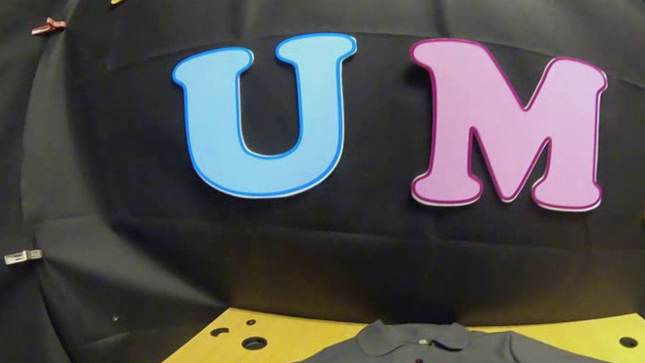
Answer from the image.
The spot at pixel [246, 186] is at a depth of 53.9 cm.
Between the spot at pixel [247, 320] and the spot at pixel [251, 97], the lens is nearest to the spot at pixel [251, 97].
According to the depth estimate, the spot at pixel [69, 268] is 53.8 cm from the camera.
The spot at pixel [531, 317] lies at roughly 48.6 cm from the camera.
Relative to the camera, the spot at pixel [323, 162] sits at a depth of 50.6 cm.
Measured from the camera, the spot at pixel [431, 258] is 52.0 cm away.
